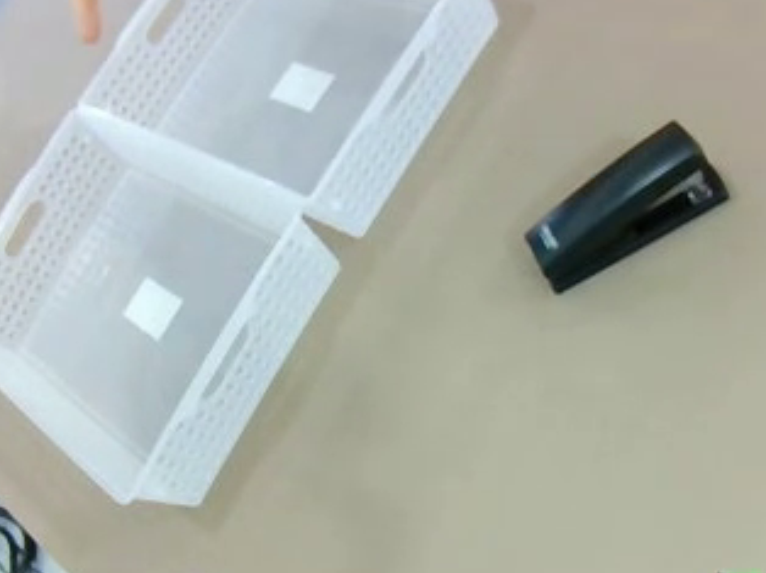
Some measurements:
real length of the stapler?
11 cm
